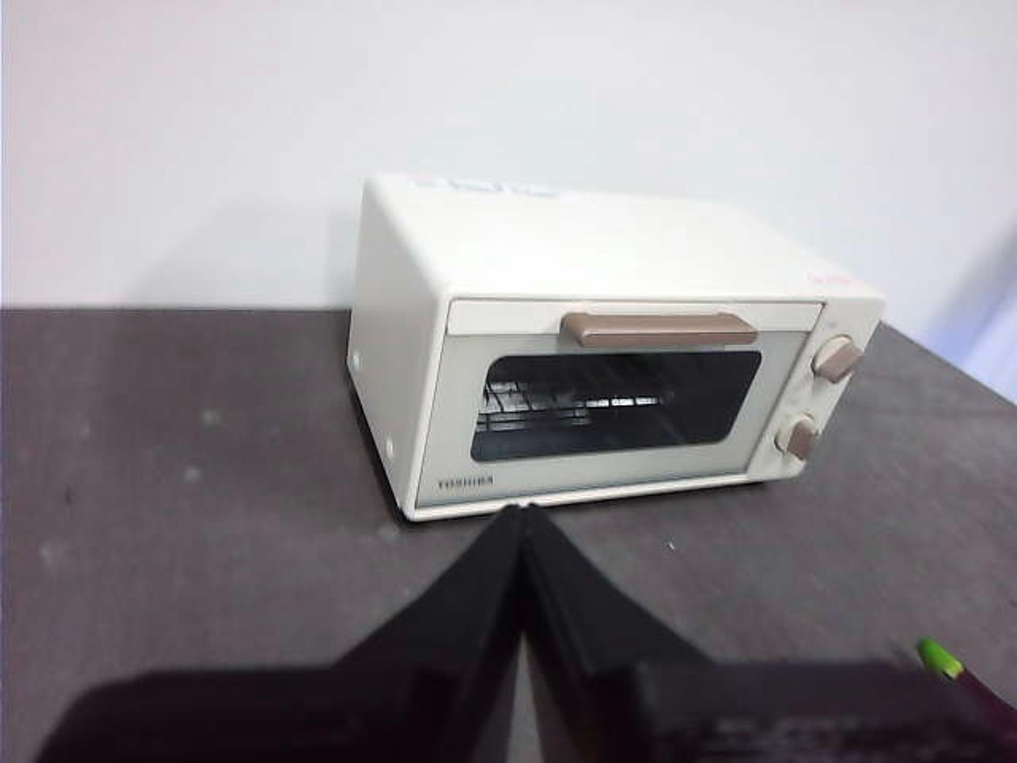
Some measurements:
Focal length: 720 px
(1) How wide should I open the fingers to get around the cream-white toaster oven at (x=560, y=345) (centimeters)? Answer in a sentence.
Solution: The cream-white toaster oven at (x=560, y=345) is roughly 26.5 centimeters across.
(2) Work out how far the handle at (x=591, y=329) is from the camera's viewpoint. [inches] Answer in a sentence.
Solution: The depth of the handle at (x=591, y=329) is 16.8 inches.
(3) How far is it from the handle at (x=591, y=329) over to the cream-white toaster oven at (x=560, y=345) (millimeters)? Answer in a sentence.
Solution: The cream-white toaster oven at (x=560, y=345) lies at a distance from the handle at (x=591, y=329) of about 38 millimeters.
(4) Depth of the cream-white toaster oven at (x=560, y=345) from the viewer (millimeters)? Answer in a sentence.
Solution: The cream-white toaster oven at (x=560, y=345) is at a depth of 459 millimeters.
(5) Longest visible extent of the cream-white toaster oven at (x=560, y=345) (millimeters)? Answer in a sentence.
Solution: The overall length of the cream-white toaster oven at (x=560, y=345) works out to 399 millimeters.
